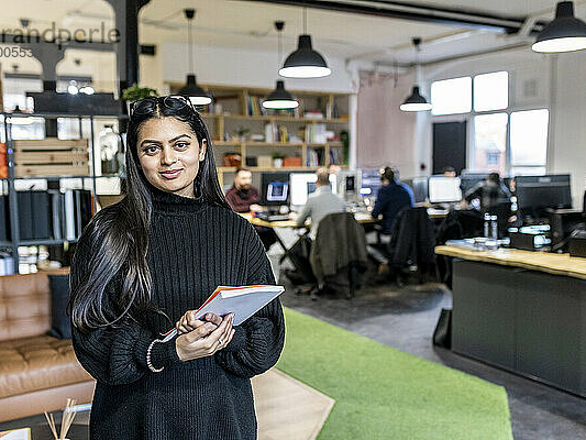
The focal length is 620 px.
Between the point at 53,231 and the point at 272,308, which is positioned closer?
the point at 272,308

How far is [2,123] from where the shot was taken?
4.17 metres

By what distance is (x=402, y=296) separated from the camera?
6.57 meters

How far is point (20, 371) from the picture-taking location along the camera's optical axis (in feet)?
10.6

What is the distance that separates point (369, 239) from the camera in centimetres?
867

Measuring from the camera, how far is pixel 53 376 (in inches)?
131

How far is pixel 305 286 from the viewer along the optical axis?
7020 millimetres

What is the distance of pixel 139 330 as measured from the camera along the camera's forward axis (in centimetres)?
141

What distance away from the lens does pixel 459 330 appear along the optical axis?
463 centimetres

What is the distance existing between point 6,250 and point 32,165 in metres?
0.72

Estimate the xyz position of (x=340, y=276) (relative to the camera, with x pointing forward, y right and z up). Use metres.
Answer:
(6.44, 0.49, -0.59)

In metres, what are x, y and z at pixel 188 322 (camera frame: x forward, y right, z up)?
(1.29, -0.22, -0.21)

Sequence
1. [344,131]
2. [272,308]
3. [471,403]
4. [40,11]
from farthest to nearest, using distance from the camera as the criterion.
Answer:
1. [344,131]
2. [40,11]
3. [471,403]
4. [272,308]

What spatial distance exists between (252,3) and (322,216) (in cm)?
244

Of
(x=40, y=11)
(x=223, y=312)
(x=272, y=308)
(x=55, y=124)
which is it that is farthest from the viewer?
(x=40, y=11)

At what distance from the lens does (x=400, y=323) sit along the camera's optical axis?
5512 millimetres

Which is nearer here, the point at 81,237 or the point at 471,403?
the point at 81,237

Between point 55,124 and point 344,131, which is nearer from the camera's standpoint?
point 55,124

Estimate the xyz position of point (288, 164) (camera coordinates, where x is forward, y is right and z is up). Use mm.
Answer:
(9937, -70, 886)

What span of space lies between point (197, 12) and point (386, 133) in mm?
5025

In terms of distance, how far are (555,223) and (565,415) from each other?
1422 millimetres

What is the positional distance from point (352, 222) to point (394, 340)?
160 centimetres

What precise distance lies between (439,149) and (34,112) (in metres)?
7.82
